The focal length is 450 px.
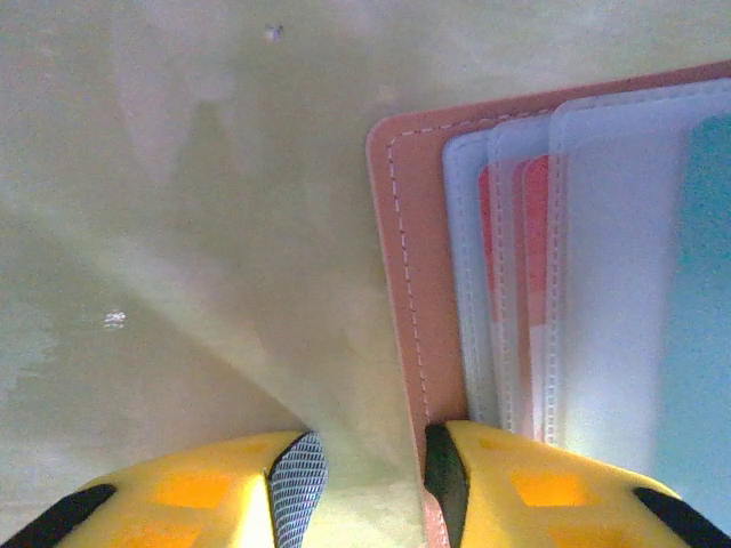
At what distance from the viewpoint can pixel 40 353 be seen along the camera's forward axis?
6.7 centimetres

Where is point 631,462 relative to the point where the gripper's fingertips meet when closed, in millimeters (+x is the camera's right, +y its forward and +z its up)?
(57, 1, -11)

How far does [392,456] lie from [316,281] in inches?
1.50

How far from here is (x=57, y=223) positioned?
0.06 meters

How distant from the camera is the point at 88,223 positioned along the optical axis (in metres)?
0.06

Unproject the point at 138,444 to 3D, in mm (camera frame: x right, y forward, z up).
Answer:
(-38, 75, -29)

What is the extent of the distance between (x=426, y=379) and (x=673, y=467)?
2.57 inches

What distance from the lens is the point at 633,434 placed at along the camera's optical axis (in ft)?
0.31

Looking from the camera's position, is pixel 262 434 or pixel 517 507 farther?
pixel 262 434

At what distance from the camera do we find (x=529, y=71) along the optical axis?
0.214 feet

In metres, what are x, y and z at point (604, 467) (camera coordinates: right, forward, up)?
(0.037, 0.068, -0.030)

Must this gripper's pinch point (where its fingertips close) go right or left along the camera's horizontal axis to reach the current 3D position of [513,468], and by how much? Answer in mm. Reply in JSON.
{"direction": "right", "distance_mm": 22}

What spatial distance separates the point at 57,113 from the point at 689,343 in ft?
0.37

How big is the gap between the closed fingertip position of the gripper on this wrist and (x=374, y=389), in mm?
19

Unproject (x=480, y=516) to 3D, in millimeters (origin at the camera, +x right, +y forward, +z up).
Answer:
(17, 66, -36)

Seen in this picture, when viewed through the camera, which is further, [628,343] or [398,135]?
[628,343]

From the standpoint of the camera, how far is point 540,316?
79 millimetres

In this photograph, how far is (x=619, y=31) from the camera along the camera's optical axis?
6.7 centimetres

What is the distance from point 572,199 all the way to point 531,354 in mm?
28

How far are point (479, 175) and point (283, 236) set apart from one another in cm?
3.1

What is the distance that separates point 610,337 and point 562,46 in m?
0.05

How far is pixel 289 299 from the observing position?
71mm

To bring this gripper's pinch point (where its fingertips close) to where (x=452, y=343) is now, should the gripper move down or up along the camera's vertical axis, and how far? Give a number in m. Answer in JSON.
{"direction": "up", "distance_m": 0.018}

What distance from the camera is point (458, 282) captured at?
0.07 meters
